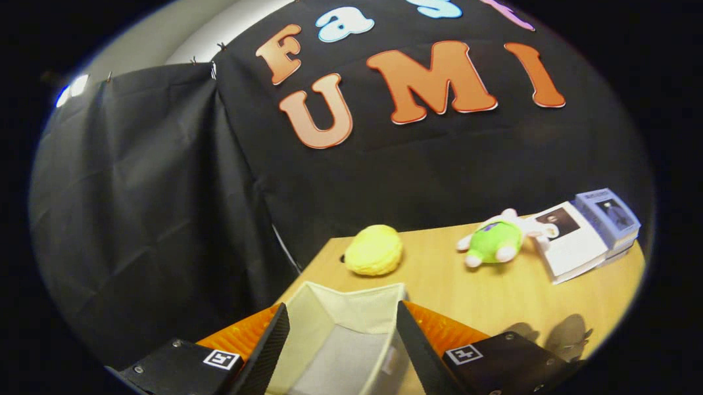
Prompt: What distance is the yellow plush toy at 374,250 from the camera at? Report lengths in cm.
Response: 51.1

Prompt: What distance is the storage box at 341,359 from the camera at? Report lengths in cm.
Response: 28.7

Prompt: What distance is the counter at 492,300 from the camera at? Report lengths in cm.
Response: 31.2

Prompt: What distance is the spot at 467,148 from the camera at? Report lengths in cm.
Response: 61.1

Prompt: What distance is the spot at 510,224 from the camera at? Report lengths in cm.
Response: 35.7

